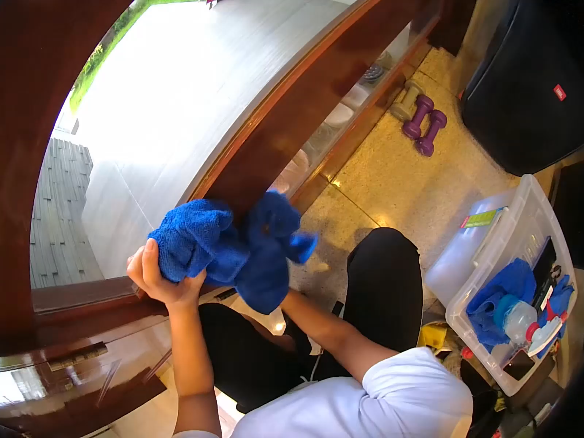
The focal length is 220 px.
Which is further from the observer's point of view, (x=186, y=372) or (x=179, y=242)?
(x=186, y=372)

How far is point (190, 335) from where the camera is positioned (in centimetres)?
26.7

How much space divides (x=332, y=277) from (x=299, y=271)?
11.0cm

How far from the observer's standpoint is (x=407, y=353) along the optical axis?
8.96 inches

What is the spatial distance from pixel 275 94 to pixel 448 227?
0.674m

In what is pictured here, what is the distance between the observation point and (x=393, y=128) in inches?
25.48

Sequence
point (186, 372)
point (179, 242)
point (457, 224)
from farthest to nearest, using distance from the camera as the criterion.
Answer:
1. point (457, 224)
2. point (186, 372)
3. point (179, 242)

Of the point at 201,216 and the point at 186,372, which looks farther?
the point at 186,372

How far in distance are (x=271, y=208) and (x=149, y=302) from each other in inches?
9.96

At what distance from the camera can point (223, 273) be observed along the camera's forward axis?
0.918 feet

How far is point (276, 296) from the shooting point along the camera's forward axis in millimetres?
422

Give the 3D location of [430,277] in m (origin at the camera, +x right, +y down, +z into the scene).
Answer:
(0.428, 0.178, 0.573)

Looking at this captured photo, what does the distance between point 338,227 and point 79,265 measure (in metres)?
1.733

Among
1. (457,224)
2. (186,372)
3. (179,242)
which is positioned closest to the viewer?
(179,242)

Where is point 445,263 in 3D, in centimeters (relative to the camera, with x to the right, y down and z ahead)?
(44.4, 12.5, 52.0)

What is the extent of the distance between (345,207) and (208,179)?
52.6cm

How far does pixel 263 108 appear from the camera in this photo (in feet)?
0.727

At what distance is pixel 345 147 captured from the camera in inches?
27.21

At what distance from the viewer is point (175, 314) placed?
0.265 m

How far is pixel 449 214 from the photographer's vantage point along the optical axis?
595 millimetres

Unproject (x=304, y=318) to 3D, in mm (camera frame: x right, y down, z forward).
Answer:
(25, 179, 377)

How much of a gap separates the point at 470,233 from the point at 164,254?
69.7cm
